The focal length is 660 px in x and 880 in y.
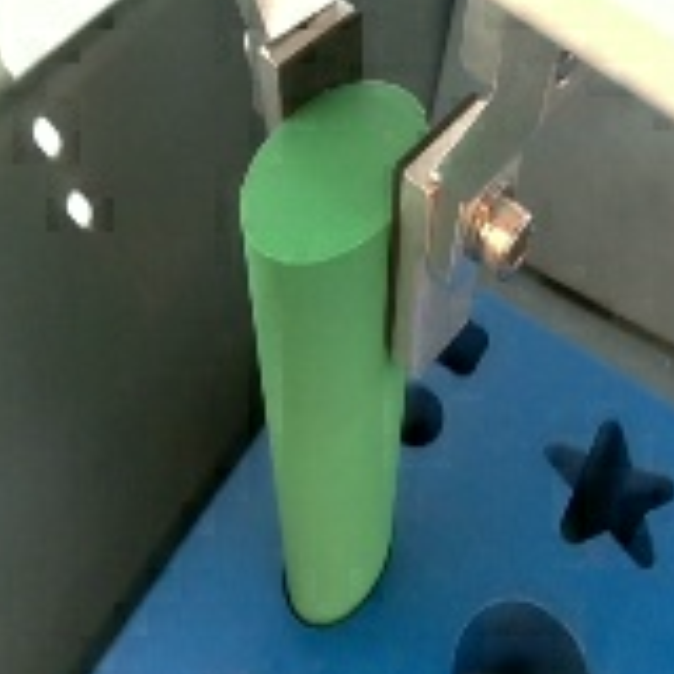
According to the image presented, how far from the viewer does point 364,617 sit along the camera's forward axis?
20.7 cm

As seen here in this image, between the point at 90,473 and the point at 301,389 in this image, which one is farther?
the point at 90,473

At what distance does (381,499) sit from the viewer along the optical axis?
0.597 ft

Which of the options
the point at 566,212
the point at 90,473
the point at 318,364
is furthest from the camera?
the point at 566,212

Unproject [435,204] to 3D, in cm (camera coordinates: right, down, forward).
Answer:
(1.6, -1.6, 10.7)

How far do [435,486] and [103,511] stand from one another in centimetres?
12.1

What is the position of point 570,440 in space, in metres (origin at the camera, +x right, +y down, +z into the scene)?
(0.086, 0.029, 0.241)

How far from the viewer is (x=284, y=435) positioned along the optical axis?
0.16m

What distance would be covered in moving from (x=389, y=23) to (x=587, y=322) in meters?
0.15

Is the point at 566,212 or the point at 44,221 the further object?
the point at 566,212

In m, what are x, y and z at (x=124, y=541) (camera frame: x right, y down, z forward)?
(-0.081, 0.059, 0.246)

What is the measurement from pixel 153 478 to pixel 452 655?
0.12 m

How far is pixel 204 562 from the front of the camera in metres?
0.22

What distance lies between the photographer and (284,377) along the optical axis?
0.459ft

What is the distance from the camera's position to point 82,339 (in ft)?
0.72

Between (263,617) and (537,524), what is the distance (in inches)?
3.78

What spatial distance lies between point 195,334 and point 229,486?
0.05 metres

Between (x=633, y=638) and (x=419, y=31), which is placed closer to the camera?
(x=633, y=638)

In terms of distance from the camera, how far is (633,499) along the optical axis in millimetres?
242

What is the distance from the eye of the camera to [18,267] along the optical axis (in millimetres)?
200

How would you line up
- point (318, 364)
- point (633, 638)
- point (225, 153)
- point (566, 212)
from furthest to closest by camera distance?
point (566, 212), point (225, 153), point (633, 638), point (318, 364)

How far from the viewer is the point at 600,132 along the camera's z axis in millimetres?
332

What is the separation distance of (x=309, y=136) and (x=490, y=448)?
0.455 ft
